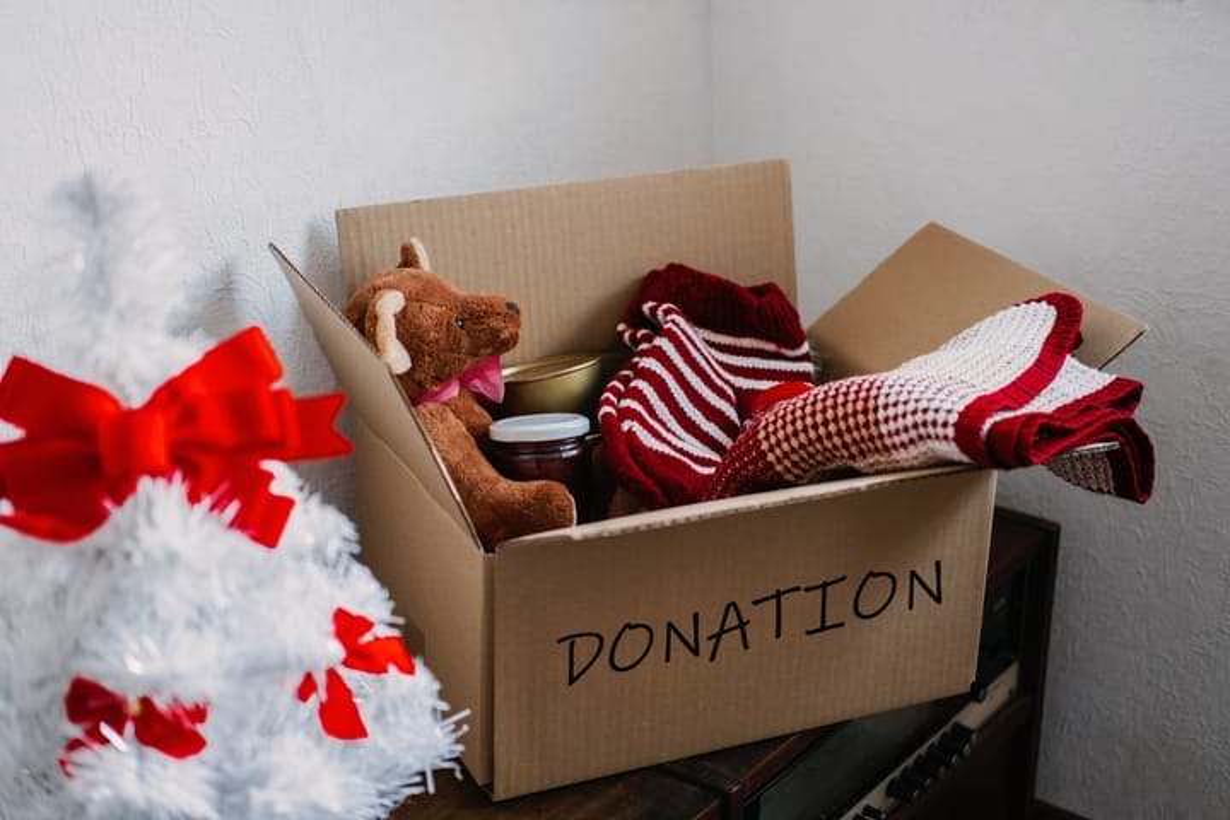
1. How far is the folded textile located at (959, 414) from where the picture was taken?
~1.18 meters
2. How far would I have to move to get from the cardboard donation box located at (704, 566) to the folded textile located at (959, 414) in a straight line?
~0.20 meters
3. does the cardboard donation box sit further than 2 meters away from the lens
no
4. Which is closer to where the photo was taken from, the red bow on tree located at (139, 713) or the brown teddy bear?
the red bow on tree
